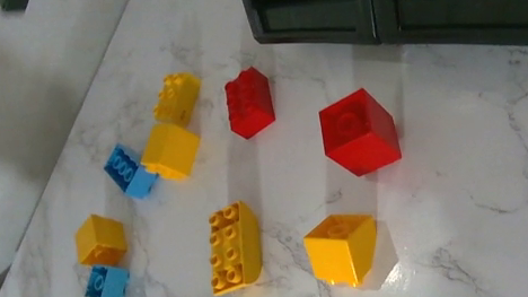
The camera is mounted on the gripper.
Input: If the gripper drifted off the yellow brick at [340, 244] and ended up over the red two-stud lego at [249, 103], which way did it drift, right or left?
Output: left
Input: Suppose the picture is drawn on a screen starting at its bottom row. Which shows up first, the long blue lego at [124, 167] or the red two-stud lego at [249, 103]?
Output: the long blue lego
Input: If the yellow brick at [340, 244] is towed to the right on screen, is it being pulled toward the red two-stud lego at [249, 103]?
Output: no
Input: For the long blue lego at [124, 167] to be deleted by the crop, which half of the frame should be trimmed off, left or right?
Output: left
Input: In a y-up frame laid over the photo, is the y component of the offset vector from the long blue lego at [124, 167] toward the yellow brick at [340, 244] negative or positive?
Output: negative
